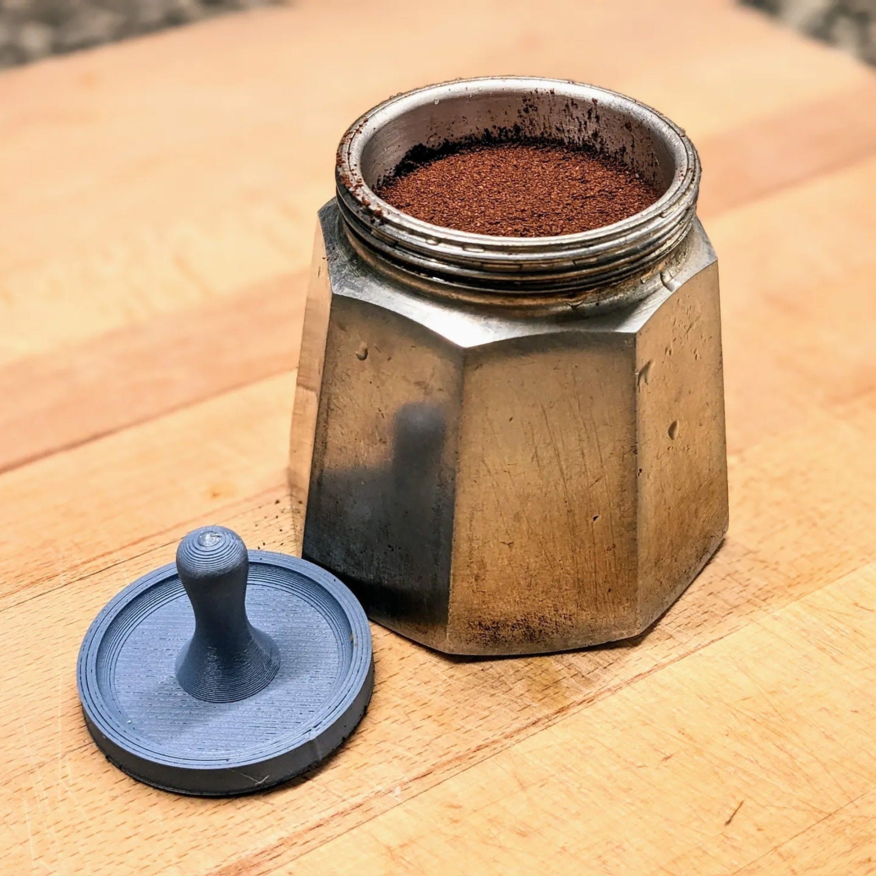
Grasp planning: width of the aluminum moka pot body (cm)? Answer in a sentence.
My estimate is 8.5 centimetres.
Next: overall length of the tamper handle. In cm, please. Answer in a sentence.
I'd put the tamper handle at 3.5 centimetres.
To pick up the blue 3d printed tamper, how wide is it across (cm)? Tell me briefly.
Roughly 5.9 centimetres.
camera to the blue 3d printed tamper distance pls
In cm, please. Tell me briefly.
Somewhere near 38.1 centimetres.
